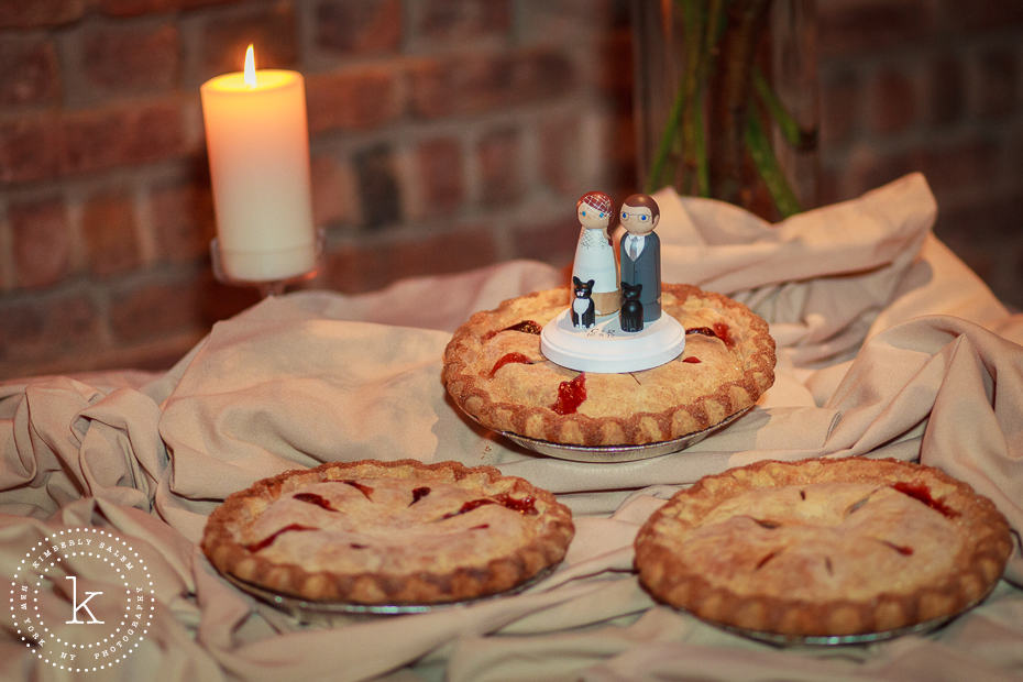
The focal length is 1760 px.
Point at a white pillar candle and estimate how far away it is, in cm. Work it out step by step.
Pixel: (260, 173)
Edges: (249, 47), (271, 278)
Size in the image = √((271 − 249)² + (278 − 47)²) = 232 px
Actual size ≈ 18.8 cm
Distance from the camera = focal length × actual size ÷ size in the image = 1760 × 18.8 ÷ 232 = 142.6 cm
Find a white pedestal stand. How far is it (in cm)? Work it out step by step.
Pixel: (612, 344)
Edges: (540, 344), (684, 343)
Size in the image = √((684 − 540)² + (344 − 343)²) = 144 px
Actual size ≈ 10.0 cm
Distance from the camera = focal length × actual size ÷ size in the image = 1760 × 10.0 ÷ 144 = 122.2 cm
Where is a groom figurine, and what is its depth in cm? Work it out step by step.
Pixel: (641, 253)
Edges: (636, 195), (648, 322)
Size in the image = √((648 − 636)² + (322 − 195)²) = 128 px
Actual size ≈ 8.9 cm
Distance from the camera = focal length × actual size ÷ size in the image = 1760 × 8.9 ÷ 128 = 122.4 cm
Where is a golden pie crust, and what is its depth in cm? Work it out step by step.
Pixel: (824, 547)
Edges: (636, 550), (1009, 543)
Size in the image = √((1009 − 636)² + (550 − 543)²) = 373 px
Actual size ≈ 22.8 cm
Distance from the camera = focal length × actual size ÷ size in the image = 1760 × 22.8 ÷ 373 = 107.6 cm
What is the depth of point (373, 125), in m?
2.049
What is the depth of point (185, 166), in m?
1.954
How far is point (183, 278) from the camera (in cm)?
201.9
